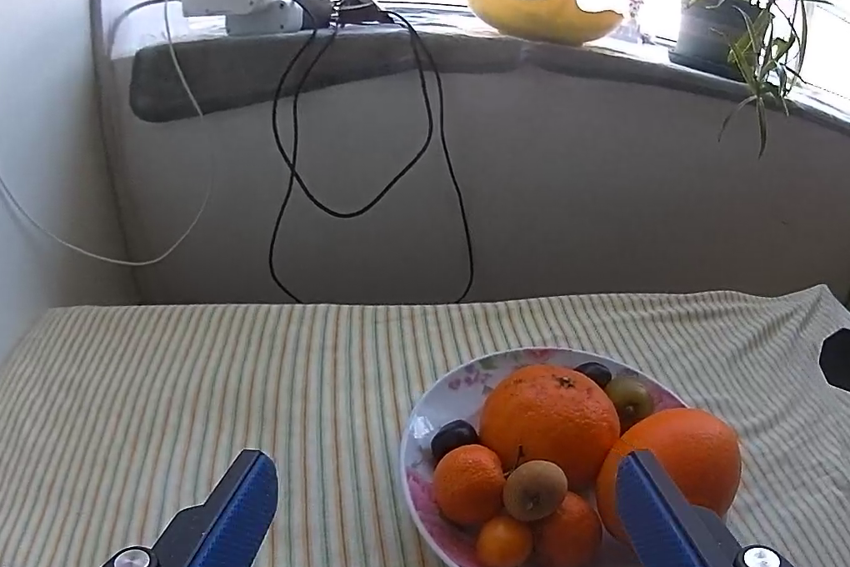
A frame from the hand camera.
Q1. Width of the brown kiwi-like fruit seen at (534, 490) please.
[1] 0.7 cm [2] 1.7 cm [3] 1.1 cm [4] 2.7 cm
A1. 4

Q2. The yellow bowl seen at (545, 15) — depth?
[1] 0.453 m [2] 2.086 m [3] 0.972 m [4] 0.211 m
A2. 1

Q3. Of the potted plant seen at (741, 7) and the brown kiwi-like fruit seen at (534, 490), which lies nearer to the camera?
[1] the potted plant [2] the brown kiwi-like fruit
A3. 2

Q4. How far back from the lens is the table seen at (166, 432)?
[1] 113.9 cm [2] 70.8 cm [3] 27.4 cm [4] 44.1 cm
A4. 3

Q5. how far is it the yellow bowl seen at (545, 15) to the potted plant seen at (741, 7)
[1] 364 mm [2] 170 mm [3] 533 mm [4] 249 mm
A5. 4

